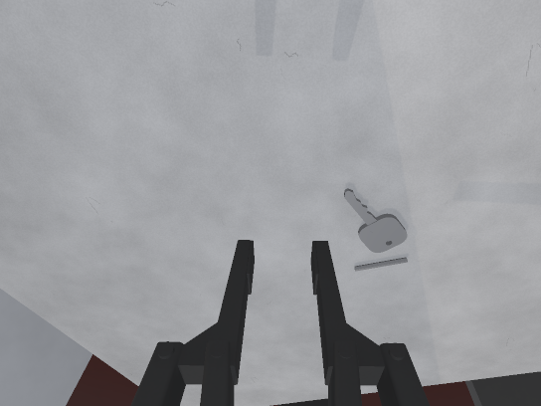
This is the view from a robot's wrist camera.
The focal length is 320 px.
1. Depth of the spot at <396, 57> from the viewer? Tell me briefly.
It's roughly 13.5 centimetres from the lens.
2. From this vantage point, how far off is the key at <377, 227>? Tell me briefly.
Estimated at 18.9 centimetres.
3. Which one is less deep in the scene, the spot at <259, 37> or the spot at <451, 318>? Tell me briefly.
Pretty sure it's the spot at <259, 37>.
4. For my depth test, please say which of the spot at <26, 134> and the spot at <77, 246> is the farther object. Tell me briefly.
The spot at <77, 246> is more distant.
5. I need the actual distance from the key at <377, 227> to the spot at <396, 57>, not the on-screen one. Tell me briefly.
About 9.6 centimetres.
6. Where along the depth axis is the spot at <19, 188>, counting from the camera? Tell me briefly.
19.5 centimetres or so.
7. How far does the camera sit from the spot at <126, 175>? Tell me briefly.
Roughly 18.4 centimetres from the viewpoint.
